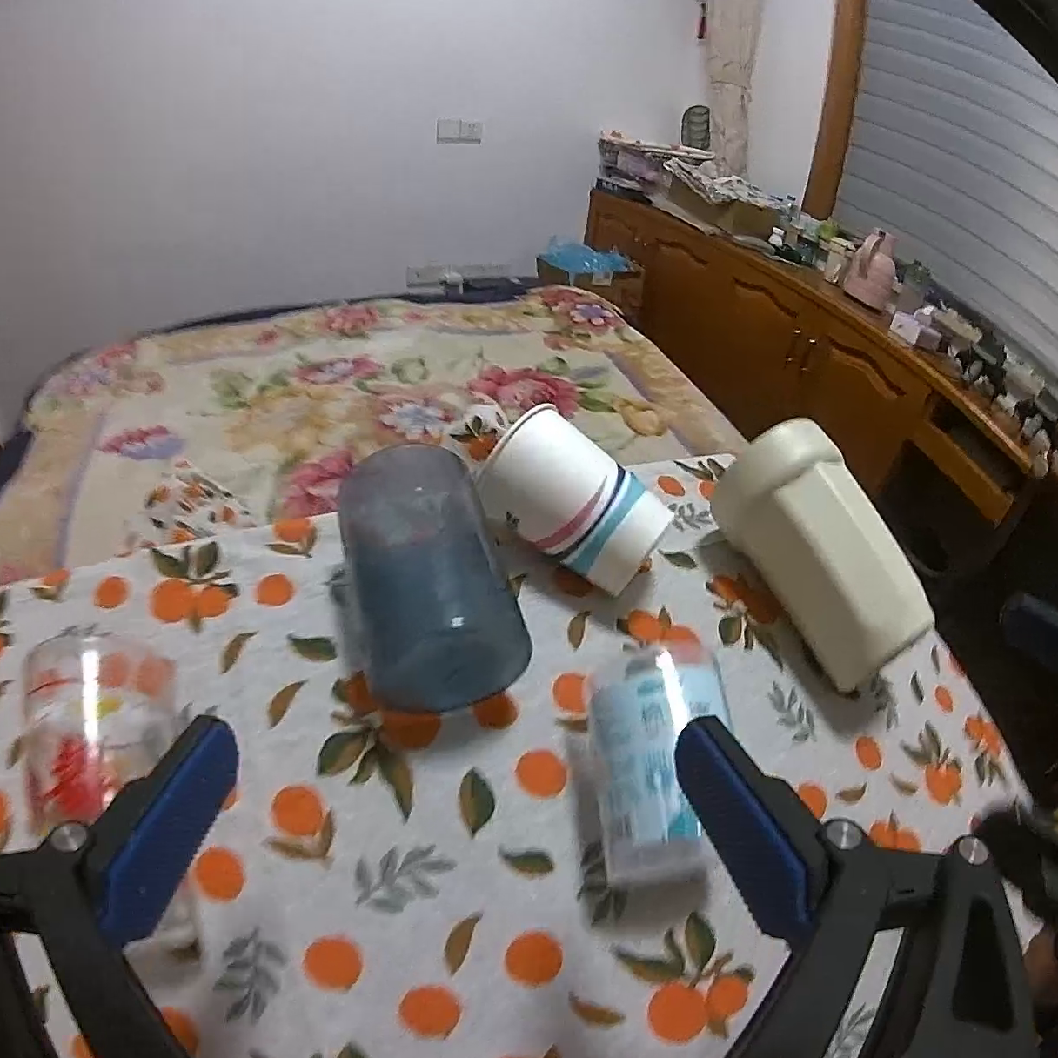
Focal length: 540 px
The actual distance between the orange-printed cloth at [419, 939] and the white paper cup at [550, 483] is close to 20.1 centimeters.
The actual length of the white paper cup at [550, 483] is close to 8.8 centimeters.
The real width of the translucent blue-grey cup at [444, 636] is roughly 6.1 centimeters.
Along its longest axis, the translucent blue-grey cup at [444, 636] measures 11.6 centimeters.
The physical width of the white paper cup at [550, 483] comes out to 5.8 centimeters.
